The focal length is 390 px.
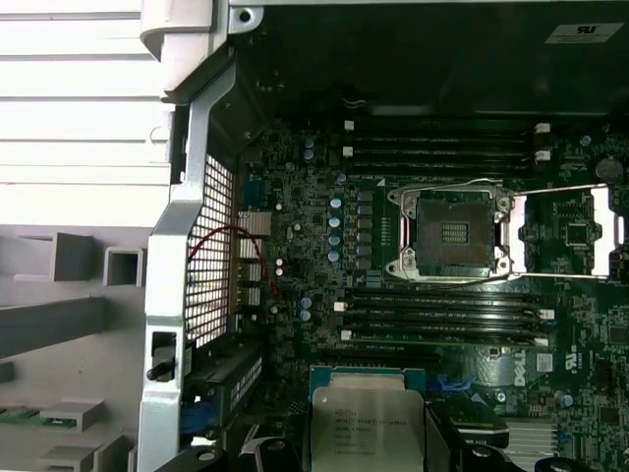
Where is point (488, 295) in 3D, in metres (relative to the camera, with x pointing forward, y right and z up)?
(0.290, 0.130, -0.041)

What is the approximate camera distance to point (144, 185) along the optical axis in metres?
0.335

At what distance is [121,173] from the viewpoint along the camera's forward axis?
338 millimetres

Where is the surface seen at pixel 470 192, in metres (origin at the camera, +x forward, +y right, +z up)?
(0.296, 0.119, 0.037)

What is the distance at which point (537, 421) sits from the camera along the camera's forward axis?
0.925 feet

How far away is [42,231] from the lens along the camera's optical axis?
335 millimetres

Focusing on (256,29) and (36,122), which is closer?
(256,29)

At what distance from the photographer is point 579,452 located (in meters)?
0.280

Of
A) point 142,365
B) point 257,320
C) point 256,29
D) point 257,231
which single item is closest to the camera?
point 256,29

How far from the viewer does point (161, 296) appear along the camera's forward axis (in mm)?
156

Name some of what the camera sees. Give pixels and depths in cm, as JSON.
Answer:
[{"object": "cpu", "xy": [367, 422], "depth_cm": 13.9}]

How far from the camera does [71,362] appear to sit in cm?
32.4

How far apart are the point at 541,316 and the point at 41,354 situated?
0.397 m

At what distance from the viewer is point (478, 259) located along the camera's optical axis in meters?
0.292

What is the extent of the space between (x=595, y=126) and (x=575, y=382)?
194mm

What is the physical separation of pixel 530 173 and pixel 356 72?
156mm

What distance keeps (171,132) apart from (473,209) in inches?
8.70
